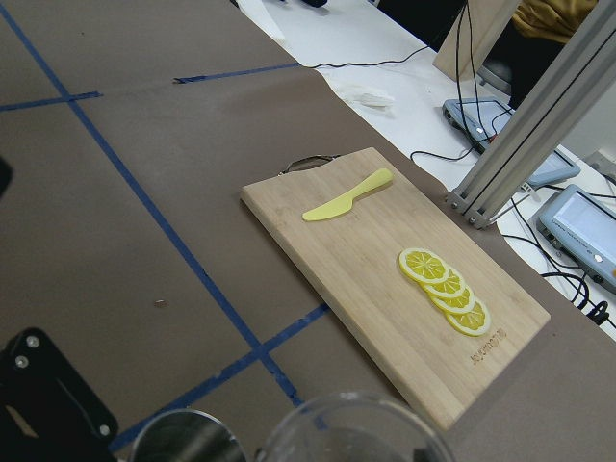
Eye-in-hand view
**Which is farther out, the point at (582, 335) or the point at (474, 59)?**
point at (474, 59)

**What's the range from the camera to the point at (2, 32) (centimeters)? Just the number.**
59.8

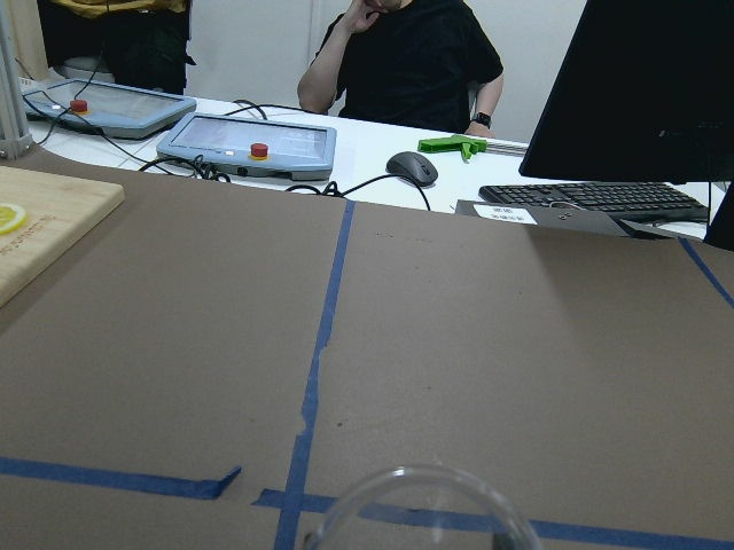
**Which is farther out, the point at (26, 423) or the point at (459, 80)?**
point at (459, 80)

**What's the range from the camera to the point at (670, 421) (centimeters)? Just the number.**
37.9

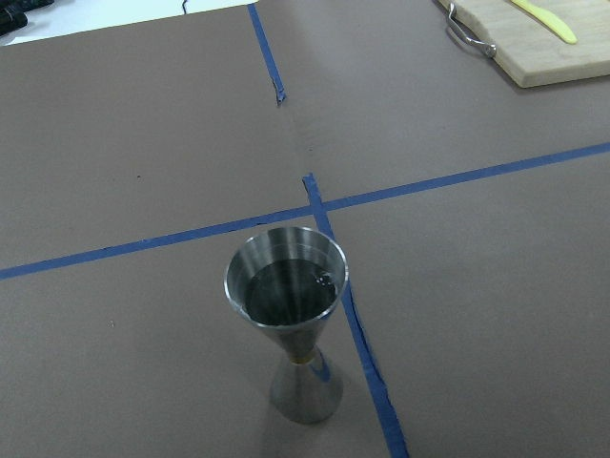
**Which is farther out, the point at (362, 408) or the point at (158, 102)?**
point at (158, 102)

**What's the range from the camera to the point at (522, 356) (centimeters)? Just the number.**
26.2

